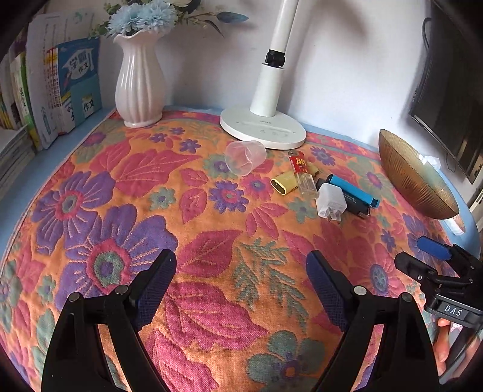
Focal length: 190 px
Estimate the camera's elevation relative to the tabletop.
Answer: 13.2 cm
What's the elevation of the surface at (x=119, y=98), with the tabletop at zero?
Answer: 5.2 cm
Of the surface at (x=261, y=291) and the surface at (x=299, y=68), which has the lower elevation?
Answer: the surface at (x=261, y=291)
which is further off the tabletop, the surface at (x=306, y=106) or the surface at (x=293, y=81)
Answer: the surface at (x=293, y=81)
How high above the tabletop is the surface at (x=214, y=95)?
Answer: 1.7 cm
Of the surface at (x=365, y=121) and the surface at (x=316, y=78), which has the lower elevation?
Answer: the surface at (x=365, y=121)
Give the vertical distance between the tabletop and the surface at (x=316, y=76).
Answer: 11.6 cm
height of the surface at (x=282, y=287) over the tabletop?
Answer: 0.0 cm
